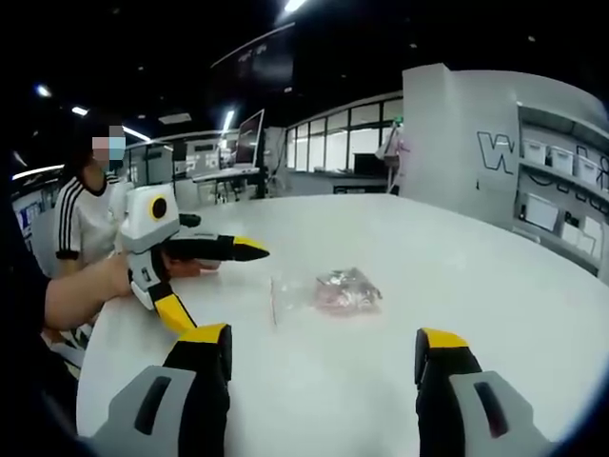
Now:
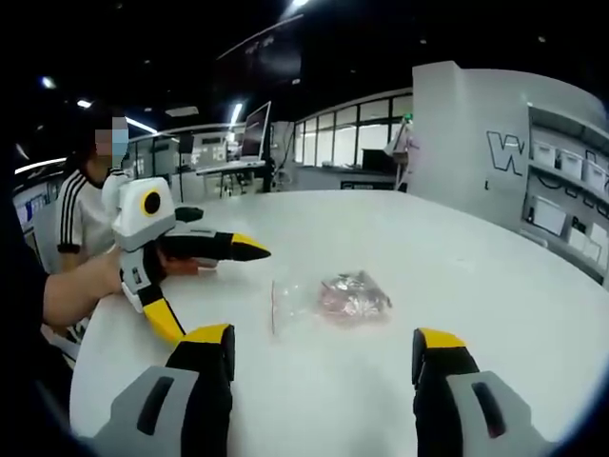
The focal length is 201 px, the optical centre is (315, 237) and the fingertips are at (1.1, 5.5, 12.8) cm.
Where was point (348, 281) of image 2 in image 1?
[341, 276]
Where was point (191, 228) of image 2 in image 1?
[195, 231]
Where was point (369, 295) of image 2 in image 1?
[361, 288]
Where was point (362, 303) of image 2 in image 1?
[354, 295]
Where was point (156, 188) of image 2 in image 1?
[163, 194]
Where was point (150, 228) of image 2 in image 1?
[157, 232]
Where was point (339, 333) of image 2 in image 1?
[335, 326]
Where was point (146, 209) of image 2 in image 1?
[153, 214]
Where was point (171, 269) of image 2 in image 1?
[174, 272]
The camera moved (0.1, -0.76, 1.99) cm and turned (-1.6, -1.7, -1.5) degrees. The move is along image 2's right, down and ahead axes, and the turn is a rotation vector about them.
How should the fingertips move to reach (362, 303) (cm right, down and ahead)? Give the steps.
In image 1: (354, 295)
Lens distortion: small
With the camera's turn undone = (354, 295) rotated by (1.6, 1.7, 1.5) degrees = (358, 290)
Disparity in y = 290 - 303 = -13 px
Pixels from centre = 290 - 237 = 53 px
Depth = (focal length · move down - pixels from centre · move ahead) / disparity = (201 · (-0.76) - 53 · 1.99) / (-13) = (-152.76 - 105.47) / (-13) = -258.23 / (-13) = 19.9 cm
Right of the camera ≈ 4.9 cm
Down from the camera ≈ 6.9 cm
Offset = (right, down, depth) - fingertips = (4.9, 6.9, 19.9) - (1.1, 5.5, 12.8) = (3.8, 1.4, 7.1) cm
Would closing now pinch that exact spot? no
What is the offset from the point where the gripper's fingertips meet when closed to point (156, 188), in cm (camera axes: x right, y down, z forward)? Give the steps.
In image 1: (163, 194)
Lens distortion: too large to triangulate
Estimated depth ≈ 15.4 cm
Right of the camera ≈ -16.3 cm
Down from the camera ≈ -5.1 cm
Offset = (right, down, depth) - fingertips = (-16.3, -5.1, 15.4) - (1.1, 5.5, 12.8) = (-17.4, -10.6, 2.6) cm
Would closing now pinch that exact spot? no
